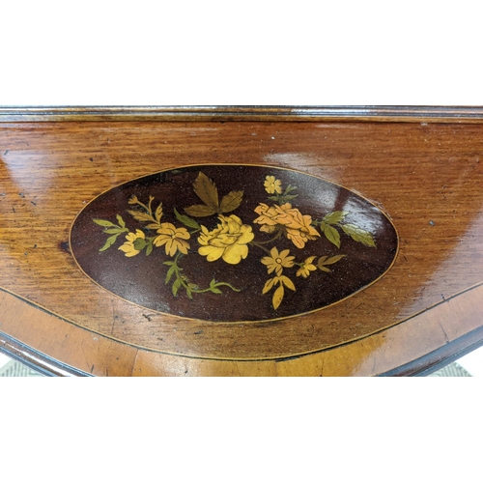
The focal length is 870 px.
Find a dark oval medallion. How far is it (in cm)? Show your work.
Location: (233, 242)
Edges: (71, 240), (395, 245)
Size in the image = √((395 - 71)² + (245 - 240)²) = 324 px
True size ≈ 24.0 cm
Distance = focal length × true size / size in the image = 870 × 24.0 / 324 = 64.4 cm
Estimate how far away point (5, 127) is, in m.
0.737
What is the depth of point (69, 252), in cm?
64.0
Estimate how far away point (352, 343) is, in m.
0.587
